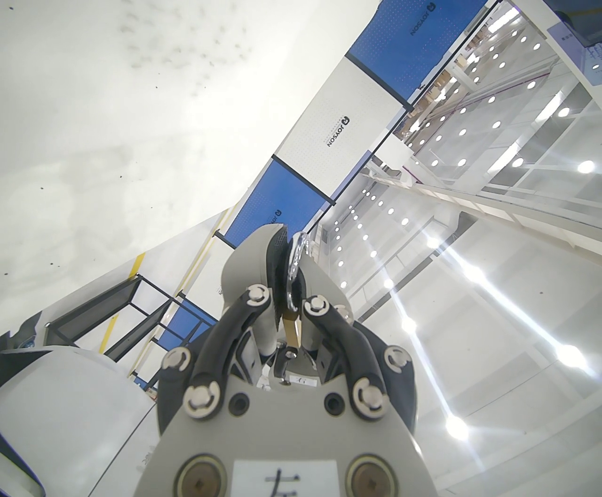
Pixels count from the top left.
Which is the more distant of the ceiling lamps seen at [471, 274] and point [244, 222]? The ceiling lamps seen at [471, 274] is further away.
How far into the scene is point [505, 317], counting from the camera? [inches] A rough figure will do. It's 245 inches away.
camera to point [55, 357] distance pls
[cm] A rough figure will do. Depth: 37 centimeters.
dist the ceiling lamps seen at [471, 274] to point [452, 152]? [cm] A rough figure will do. approx 455 centimeters
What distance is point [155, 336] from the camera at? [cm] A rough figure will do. Close to 531 centimeters.
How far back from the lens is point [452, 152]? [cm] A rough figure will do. Depth: 816 centimeters.
